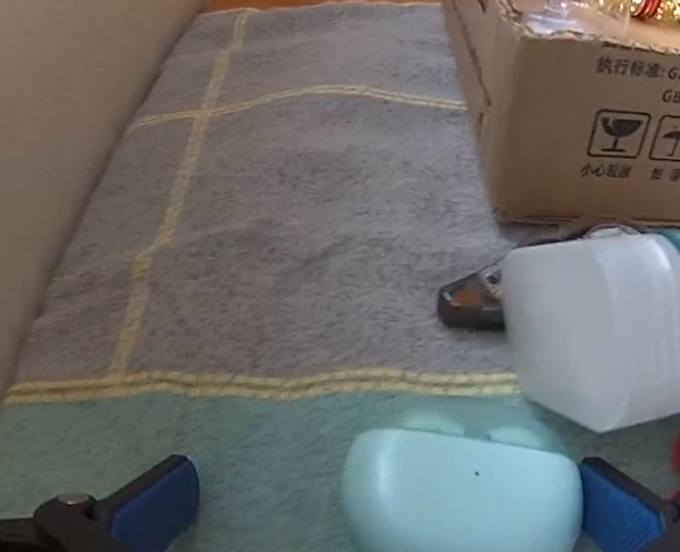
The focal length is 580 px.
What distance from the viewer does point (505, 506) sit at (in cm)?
11.5

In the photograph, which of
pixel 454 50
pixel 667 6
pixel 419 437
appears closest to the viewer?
pixel 419 437

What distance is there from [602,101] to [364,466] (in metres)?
0.13

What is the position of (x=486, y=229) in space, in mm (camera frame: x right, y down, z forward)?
(53, -17, 206)

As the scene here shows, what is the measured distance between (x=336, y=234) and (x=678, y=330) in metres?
0.13

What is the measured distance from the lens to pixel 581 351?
0.12 metres

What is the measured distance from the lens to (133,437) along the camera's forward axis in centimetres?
16.0

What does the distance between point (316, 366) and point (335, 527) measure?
0.05 m

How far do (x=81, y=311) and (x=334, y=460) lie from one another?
0.354 feet

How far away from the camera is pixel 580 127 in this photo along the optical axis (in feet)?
0.57

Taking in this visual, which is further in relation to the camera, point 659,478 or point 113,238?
point 113,238

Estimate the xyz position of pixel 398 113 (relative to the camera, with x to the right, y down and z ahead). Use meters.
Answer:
(0.026, -0.075, 0.260)

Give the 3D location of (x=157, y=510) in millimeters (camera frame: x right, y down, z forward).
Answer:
(-41, 50, 116)

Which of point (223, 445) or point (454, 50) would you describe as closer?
point (223, 445)

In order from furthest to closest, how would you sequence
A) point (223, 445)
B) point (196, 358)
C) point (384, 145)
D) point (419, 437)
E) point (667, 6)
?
point (667, 6), point (384, 145), point (196, 358), point (223, 445), point (419, 437)

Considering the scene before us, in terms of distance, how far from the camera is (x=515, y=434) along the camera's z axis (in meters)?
0.14

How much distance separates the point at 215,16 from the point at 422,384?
311 millimetres

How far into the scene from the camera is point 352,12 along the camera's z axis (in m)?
0.35

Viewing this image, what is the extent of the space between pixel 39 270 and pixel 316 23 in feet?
0.75

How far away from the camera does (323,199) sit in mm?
222

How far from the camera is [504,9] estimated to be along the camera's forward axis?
169 millimetres

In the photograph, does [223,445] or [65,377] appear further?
[65,377]

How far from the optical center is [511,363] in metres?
0.17
